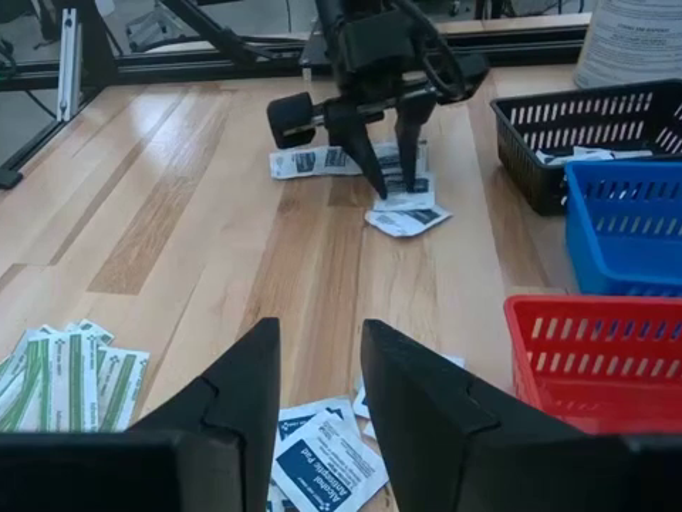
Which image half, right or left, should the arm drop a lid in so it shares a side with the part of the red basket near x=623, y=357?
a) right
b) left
a
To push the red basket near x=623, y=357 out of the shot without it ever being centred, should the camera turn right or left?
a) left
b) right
a
